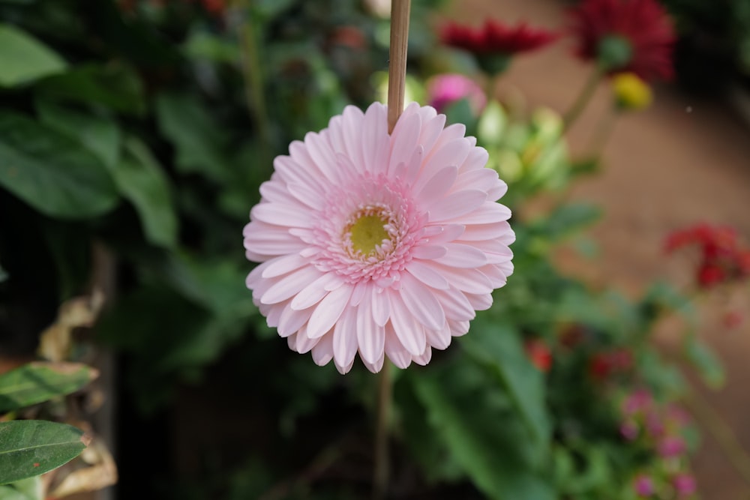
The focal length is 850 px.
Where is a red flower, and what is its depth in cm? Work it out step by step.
Location: (496, 42)
Opposite edges: (442, 39), (556, 39)
Size in the image = 556 - 442 = 114 px
Real size ~ 8.0 cm
Distance from the camera = focal length * real size / size in the image = 850 * 8.0 / 114 = 59.6 cm
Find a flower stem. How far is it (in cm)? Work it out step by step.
Location: (582, 99)
Opposite edges: (565, 127), (600, 70)
Size in the image = sqrt((600 - 565)**2 + (127 - 70)**2) = 67 px
Real size ~ 5.1 cm
Distance from the camera = focal length * real size / size in the image = 850 * 5.1 / 67 = 64.7 cm
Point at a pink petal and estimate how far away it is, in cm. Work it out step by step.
Location: (369, 333)
Opposite edges: (366, 297), (373, 363)
Size in the image = sqrt((373 - 366)**2 + (363 - 297)**2) = 66 px
Real size ~ 2.6 cm
Distance from the camera = focal length * real size / size in the image = 850 * 2.6 / 66 = 33.5 cm
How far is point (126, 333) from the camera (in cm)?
61.8
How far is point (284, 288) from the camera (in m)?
0.35
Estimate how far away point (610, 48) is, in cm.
61.1
